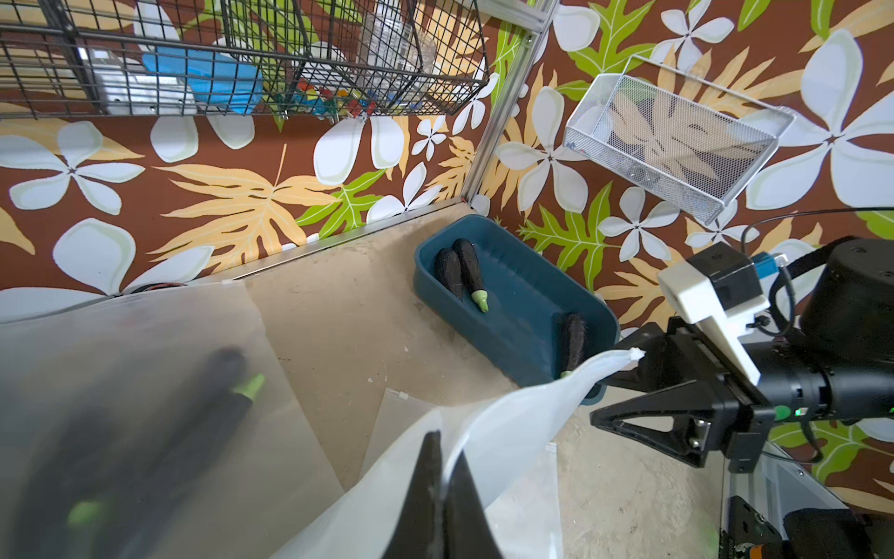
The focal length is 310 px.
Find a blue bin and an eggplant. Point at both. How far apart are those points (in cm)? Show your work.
Blue bin: at (532, 292), depth ≈ 65.0 cm
Eggplant: at (463, 247), depth ≈ 62.1 cm
Gap across the image ≈ 16.7 cm
Depth gap = 65.0 - 62.1 = 2.9 cm
Straight-line distance = √(gap across the image² + depth gap²) = √(16.7² + 2.9²) = 16.9 cm
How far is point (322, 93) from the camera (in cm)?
28.6
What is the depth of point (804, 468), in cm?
58.6
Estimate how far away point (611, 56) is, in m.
0.581
